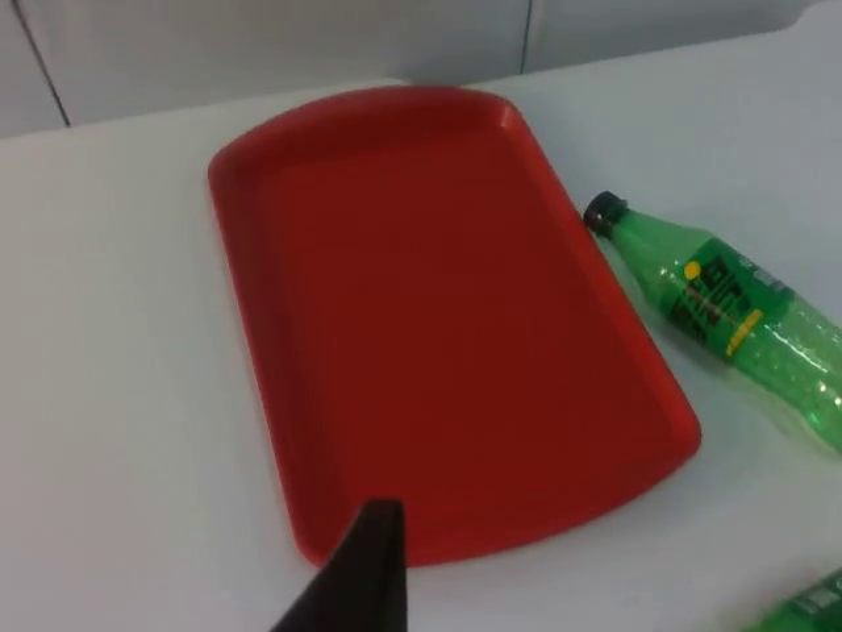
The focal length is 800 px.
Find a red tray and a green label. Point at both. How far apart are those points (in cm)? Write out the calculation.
Red tray: pixel (457, 362), depth ≈ 53.5 cm
Green label: pixel (724, 295), depth ≈ 50.8 cm
Offset in the image plane ≈ 17.2 cm
Depth offset = 53.5 - 50.8 = 2.7 cm
Distance = √(offset in the image plane² + depth offset²) = √(17.2² + 2.7²) = 17.4 cm
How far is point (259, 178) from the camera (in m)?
0.626
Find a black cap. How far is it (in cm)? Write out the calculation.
Location: (607, 210)
Edges: (592, 231), (615, 196)
Size in pixels = √((615 - 592)² + (231 - 196)²) = 42 px
Physical size ≈ 2.9 cm
Depth = focal length × physical size / size in pixels = 800 × 2.9 / 42 = 55.2 cm
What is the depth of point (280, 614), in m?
0.443
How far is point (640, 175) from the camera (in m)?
0.644
